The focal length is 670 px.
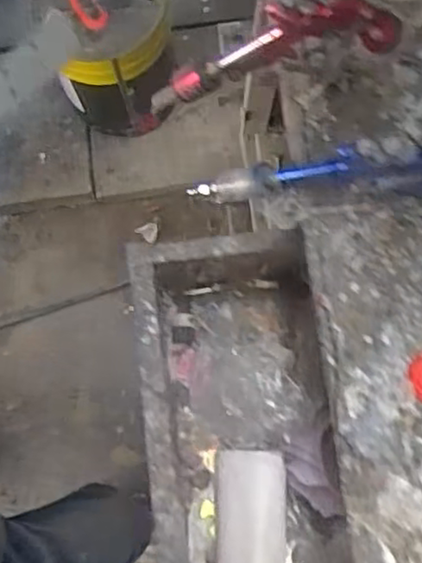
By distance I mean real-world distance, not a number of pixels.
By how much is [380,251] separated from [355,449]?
19.4 centimetres

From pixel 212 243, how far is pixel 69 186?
35.19 inches

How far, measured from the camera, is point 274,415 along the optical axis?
2.372 ft

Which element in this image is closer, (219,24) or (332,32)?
(332,32)

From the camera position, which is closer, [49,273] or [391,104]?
[391,104]

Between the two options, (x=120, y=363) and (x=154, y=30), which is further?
(x=120, y=363)

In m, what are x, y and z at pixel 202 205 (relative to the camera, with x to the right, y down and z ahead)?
(-0.020, -0.174, 1.524)

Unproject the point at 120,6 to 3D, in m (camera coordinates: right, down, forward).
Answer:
(-0.176, -0.533, 1.258)

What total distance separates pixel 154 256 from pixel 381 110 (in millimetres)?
296

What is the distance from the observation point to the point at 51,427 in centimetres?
149.1

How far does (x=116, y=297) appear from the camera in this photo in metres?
1.53

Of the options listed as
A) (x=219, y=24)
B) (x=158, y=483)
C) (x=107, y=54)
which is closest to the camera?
(x=158, y=483)

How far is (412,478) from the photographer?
621mm

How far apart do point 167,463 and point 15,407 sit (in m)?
0.90

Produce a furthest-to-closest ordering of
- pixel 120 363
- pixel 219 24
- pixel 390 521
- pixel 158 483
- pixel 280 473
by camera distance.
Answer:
pixel 219 24 → pixel 120 363 → pixel 280 473 → pixel 158 483 → pixel 390 521

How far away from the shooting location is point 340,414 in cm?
64.3

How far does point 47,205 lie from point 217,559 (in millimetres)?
1007

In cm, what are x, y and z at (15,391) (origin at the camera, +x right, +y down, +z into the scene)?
(-43.6, 24.3, 150.5)

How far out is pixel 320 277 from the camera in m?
0.68

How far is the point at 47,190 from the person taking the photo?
5.139 ft

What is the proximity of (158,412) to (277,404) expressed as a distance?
0.13 metres

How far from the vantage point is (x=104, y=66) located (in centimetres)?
126.1

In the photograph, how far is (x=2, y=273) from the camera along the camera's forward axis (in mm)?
1561
